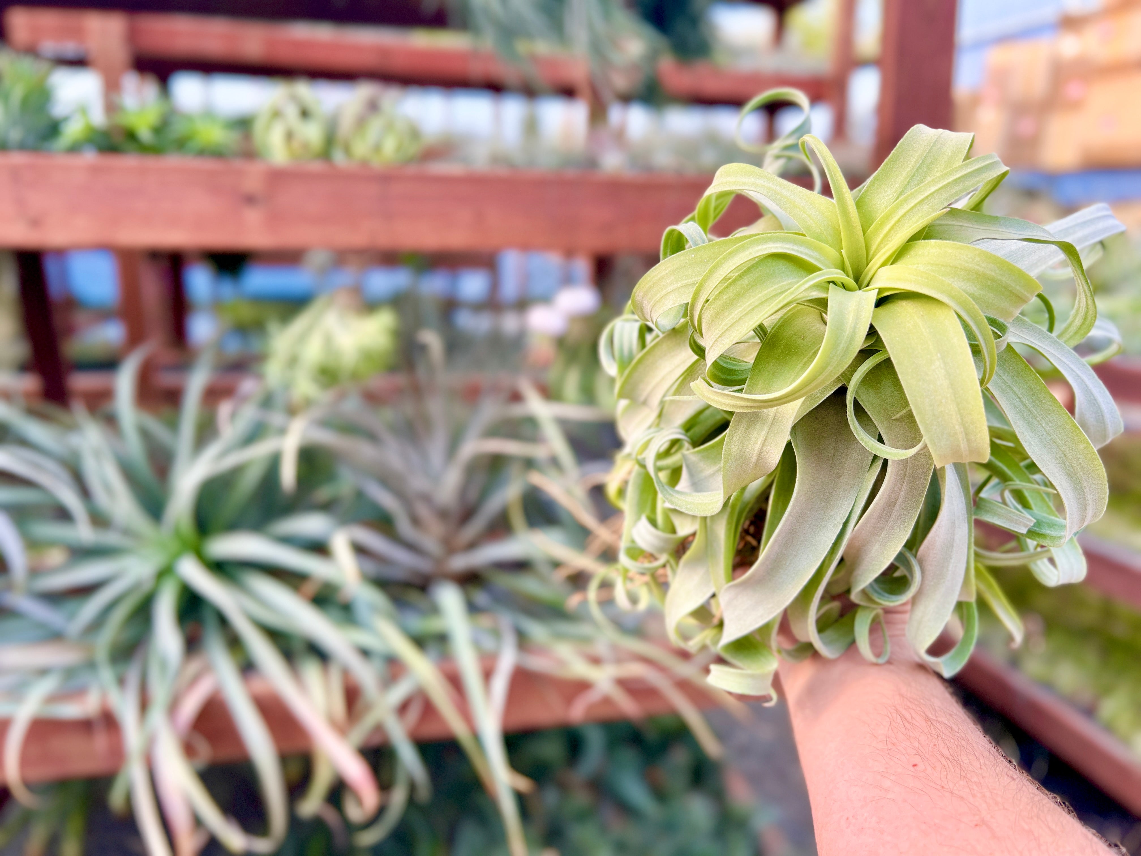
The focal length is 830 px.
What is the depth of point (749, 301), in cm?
43.6
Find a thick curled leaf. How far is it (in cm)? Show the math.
Pixel: (800, 520)
Opposite edges: (729, 642), (843, 404)
Apparent span = √((843 − 729)² + (642 − 404)²) = 264 px
Real span ≈ 15.0 cm
Depth = focal length × real span / apparent span = 830 × 15.0 / 264 = 47.2 cm
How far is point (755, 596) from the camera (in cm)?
48.1
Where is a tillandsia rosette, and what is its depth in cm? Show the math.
Pixel: (853, 410)
Opposite edges: (698, 647), (1004, 168)
Apparent span = √((1004 − 698)² + (647 − 168)²) = 568 px
Real span ≈ 32.0 cm
Depth = focal length × real span / apparent span = 830 × 32.0 / 568 = 46.8 cm
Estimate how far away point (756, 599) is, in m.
0.481
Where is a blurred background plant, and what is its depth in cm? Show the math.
Pixel: (331, 346)
Opposite edges: (266, 374), (396, 316)
Apparent span = √((396 − 266)² + (374 − 316)²) = 142 px
Real span ≈ 20.0 cm
Depth = focal length × real span / apparent span = 830 × 20.0 / 142 = 116.9 cm
